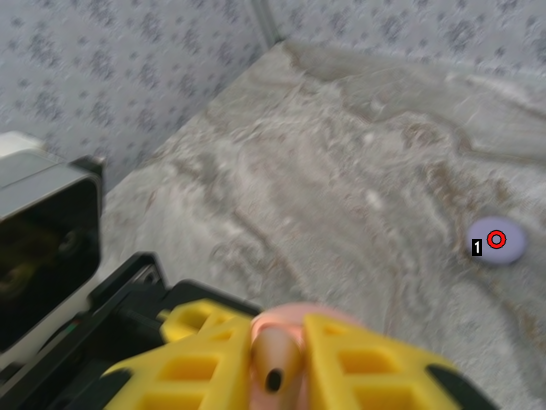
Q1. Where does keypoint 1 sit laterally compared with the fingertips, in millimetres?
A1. Right: 212 mm

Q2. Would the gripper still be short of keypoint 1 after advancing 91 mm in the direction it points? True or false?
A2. True

